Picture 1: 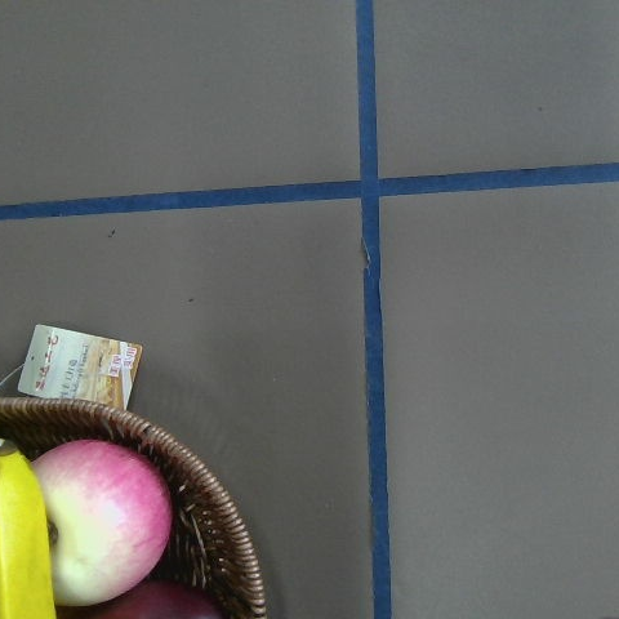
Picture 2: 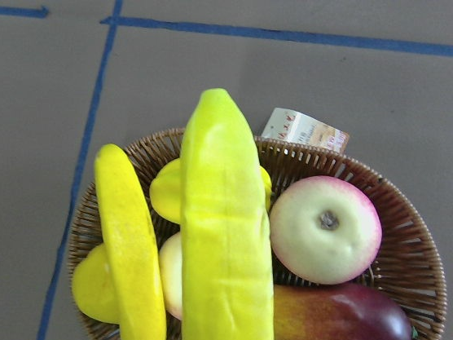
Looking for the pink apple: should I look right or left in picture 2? Right
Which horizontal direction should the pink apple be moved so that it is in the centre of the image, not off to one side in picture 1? Right
